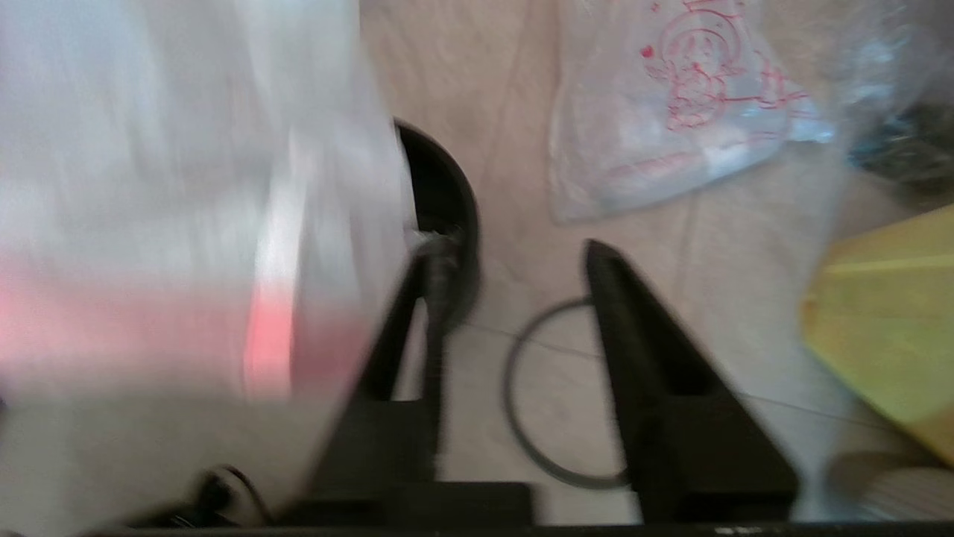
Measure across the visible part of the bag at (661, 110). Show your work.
True size: about 32.1 cm
Opposite edges: (554, 110), (816, 110)
Apparent size = 816 - 554 = 262 px
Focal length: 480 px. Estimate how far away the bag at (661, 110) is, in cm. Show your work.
Distance from the camera = focal length * true size / apparent size = 480 * 32.1 / 262 = 58.8 cm
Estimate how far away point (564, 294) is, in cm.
66.5
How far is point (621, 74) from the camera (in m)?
0.595
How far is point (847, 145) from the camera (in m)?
0.624
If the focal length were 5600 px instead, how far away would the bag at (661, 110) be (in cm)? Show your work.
Distance from the camera = focal length * true size / apparent size = 5600 * 32.1 / 262 = 686.1 cm
